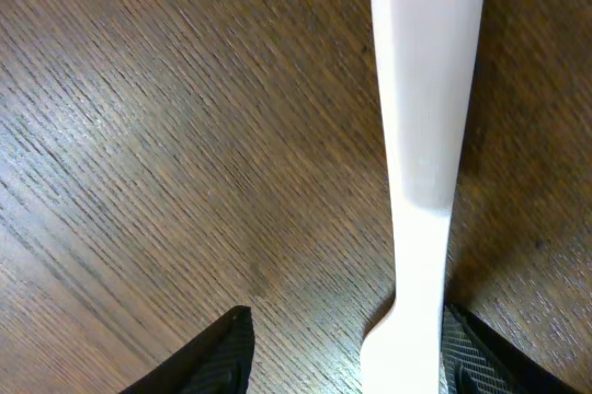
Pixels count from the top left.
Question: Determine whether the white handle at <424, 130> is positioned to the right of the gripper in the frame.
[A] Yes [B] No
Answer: A

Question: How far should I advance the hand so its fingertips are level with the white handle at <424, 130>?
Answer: 5 millimetres

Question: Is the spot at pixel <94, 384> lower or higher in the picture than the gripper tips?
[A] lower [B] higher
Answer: A

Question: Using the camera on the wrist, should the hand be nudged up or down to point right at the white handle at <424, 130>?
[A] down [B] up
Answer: B

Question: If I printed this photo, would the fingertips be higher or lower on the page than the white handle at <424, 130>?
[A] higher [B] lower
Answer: B

